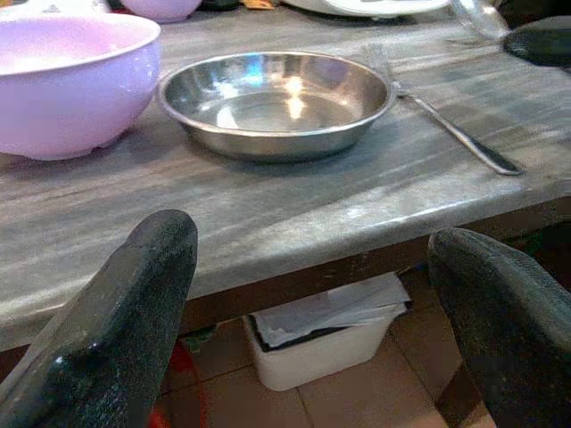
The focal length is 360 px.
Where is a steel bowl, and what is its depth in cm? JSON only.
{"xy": [256, 106], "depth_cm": 26.9}
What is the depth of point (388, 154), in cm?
23.3
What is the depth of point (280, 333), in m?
0.67
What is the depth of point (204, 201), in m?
0.19
